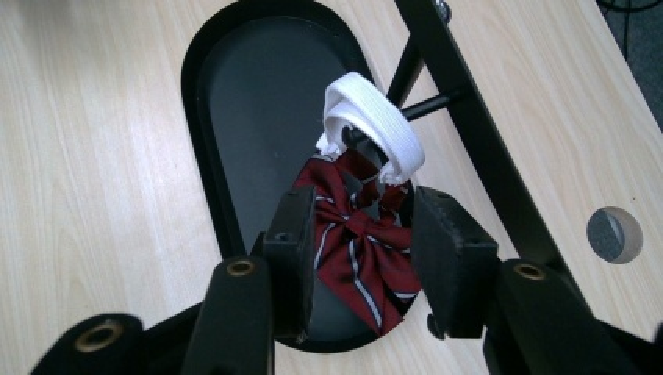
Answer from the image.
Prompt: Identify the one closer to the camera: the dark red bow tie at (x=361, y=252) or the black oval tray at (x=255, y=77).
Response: The dark red bow tie is closest.

